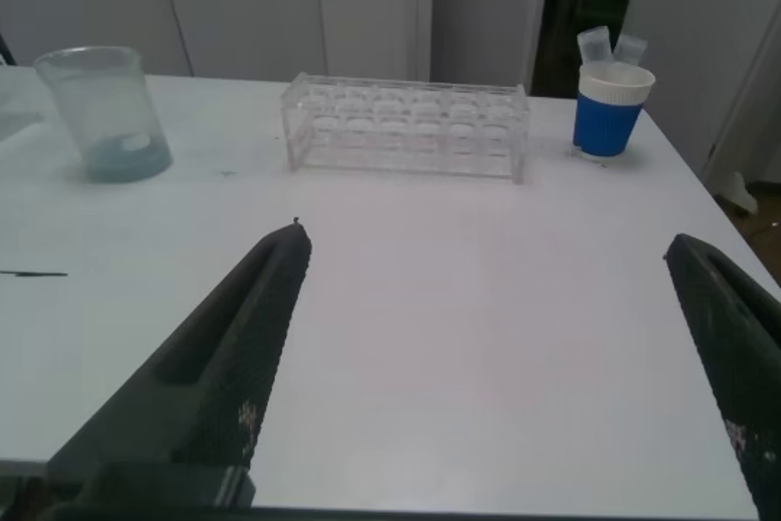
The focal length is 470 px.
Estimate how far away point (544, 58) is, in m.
2.50
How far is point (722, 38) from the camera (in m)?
1.36
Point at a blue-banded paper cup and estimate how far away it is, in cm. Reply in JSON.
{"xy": [615, 84], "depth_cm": 46.2}
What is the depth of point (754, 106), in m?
1.49
